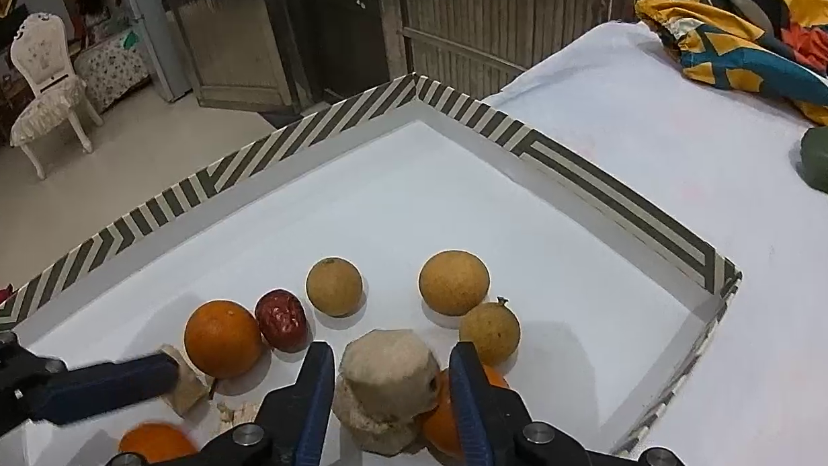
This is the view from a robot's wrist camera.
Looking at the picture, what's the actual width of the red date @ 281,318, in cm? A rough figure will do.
2 centimeters
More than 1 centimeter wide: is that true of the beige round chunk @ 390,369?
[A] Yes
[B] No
A
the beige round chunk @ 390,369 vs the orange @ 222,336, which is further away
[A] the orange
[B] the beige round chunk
A
